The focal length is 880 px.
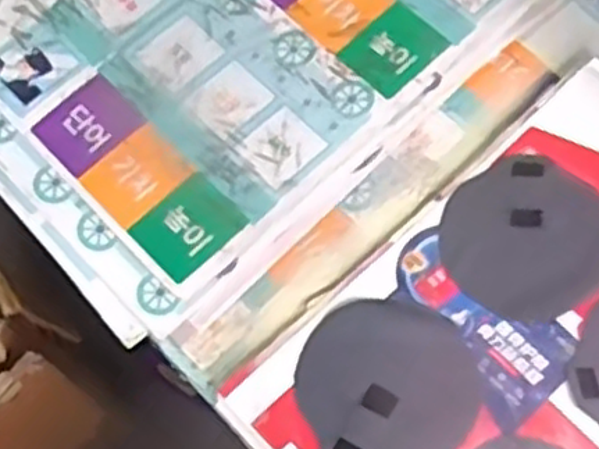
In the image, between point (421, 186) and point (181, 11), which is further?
point (181, 11)

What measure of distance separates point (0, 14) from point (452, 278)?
20.55 inches

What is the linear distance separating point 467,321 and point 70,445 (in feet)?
1.880

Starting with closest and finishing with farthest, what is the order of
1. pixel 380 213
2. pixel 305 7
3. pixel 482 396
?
pixel 482 396, pixel 380 213, pixel 305 7

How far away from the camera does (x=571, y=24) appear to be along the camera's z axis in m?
0.868

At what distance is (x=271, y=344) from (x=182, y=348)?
7.8cm

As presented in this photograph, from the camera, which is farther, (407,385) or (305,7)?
(305,7)

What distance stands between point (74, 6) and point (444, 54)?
37.4cm

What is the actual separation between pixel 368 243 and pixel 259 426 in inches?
7.53

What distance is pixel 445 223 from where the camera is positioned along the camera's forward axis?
0.788 m

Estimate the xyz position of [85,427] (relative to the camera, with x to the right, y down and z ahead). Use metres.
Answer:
(-0.266, 0.253, 1.086)

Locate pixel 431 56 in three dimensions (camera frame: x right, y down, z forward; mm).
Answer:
(127, -161, 856)

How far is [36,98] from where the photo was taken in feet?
2.826

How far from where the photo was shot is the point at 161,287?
77.7 cm

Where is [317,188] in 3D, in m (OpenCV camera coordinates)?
(0.017, -0.033, 0.810)

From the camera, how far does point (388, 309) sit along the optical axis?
75.8 centimetres

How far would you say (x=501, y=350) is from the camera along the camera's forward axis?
744 millimetres

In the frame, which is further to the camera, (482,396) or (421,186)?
(421,186)

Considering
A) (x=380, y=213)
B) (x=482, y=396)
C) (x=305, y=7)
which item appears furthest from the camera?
(x=305, y=7)

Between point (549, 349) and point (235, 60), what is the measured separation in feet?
1.321

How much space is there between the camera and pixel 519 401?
0.725 m

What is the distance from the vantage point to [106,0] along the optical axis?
35.65 inches

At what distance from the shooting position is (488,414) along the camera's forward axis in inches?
28.46
